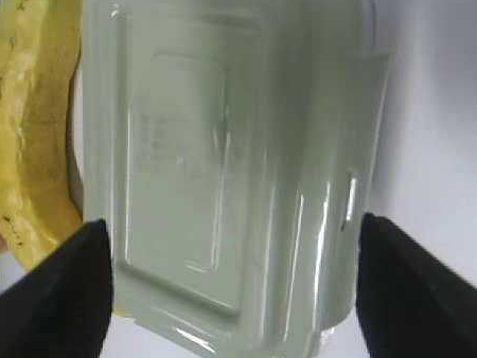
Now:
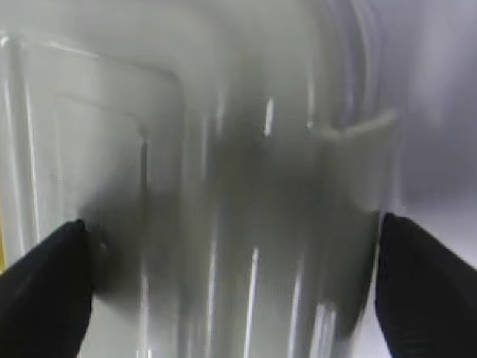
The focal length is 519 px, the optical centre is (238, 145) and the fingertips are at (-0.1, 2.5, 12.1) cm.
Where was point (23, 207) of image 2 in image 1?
[117, 143]
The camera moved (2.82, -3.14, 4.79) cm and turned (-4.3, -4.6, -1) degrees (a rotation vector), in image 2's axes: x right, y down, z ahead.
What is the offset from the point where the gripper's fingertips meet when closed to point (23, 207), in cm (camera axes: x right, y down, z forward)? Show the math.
Same point in image 1: (117, 143)
Lens distortion: small
Without the rotation = (117, 143) rotated by (4.3, 4.6, 1) degrees = (160, 103)
Parallax in x = 160 - 23 = 137 px
Pixels from centre = 160 - 238 = -78 px
Depth = (focal length × move right - pixels from centre × move ahead) / parallax = (519 × 2.82 - (-78) × 4.79) / 137 = (1463.58 - (-373.62)) / 137 = 1837.2 / 137 = 13.4 cm
Right of the camera = (x - centre x) × depth / focal length = (23 - 238) × 13.4 / 519 = -5.6 cm
Down from the camera = (y - centre y) × depth / focal length = (207 - 145) × 13.4 / 519 = 1.6 cm
From the fingertips = (right, down, depth) - fingertips = (-5.6, 1.6, 13.4) - (-0.1, 2.5, 12.1) = (-5.5, -0.9, 1.3) cm
Between the fingers? no
